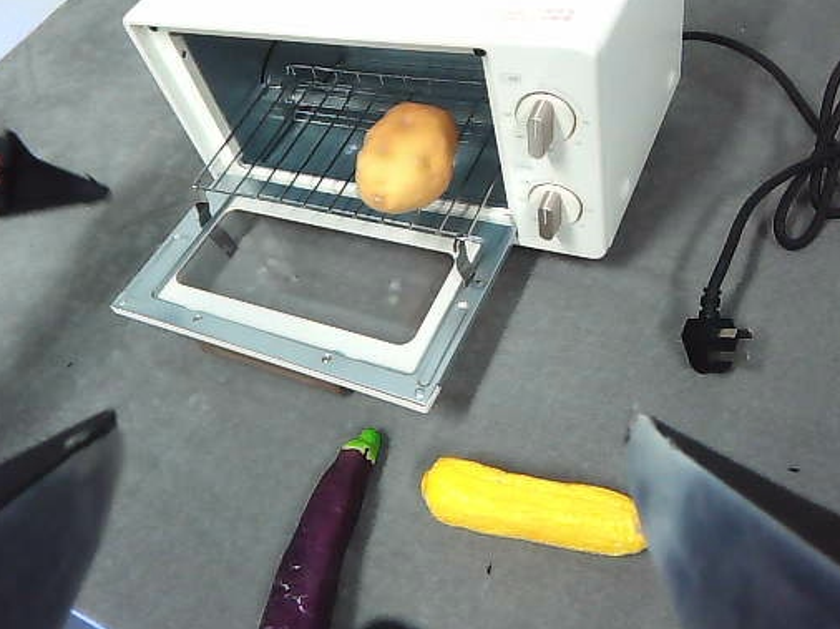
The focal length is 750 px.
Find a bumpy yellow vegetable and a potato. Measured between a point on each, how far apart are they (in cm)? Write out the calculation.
Bumpy yellow vegetable: pixel (482, 498), depth ≈ 43.2 cm
Potato: pixel (404, 166), depth ≈ 49.1 cm
Gap in the image plane ≈ 20.6 cm
Depth gap = 49.1 − 43.2 = 5.9 cm
Distance = √(gap in the image plane² + depth gap²) = √(20.6² + 5.9²) = 21.4 cm
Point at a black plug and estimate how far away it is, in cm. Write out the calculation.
Pixel: (711, 336)
Opposite edges: (692, 368), (726, 317)
Apparent span = √((726 − 692)² + (368 − 317)²) = 61 px
True span ≈ 3.9 cm
Distance = focal length × true span ÷ apparent span = 750 × 3.9 ÷ 61 = 48.0 cm
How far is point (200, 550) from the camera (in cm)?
49.4
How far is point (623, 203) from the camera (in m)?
0.53
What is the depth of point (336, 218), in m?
0.60
